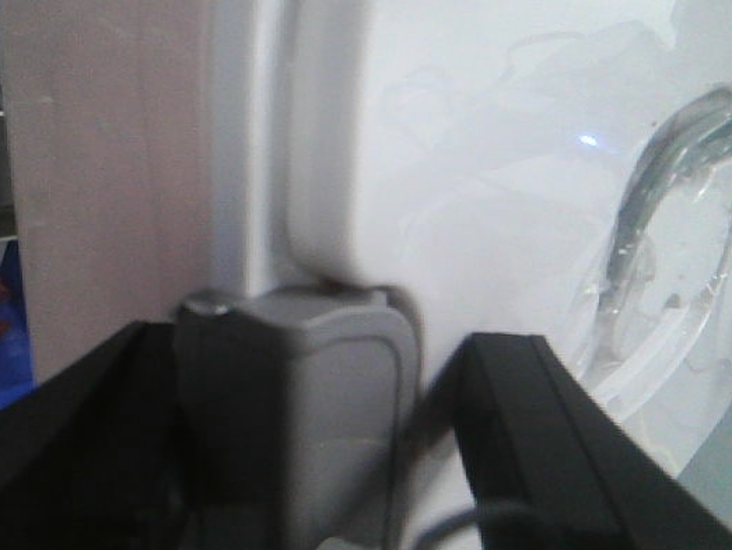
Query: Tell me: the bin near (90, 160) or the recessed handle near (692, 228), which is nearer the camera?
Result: The bin
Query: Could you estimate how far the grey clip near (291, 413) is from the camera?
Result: About 3.4 inches
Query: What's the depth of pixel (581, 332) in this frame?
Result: About 6.7 inches
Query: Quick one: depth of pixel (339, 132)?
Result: About 3.4 inches
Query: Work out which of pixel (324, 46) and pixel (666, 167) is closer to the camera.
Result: Pixel (324, 46)
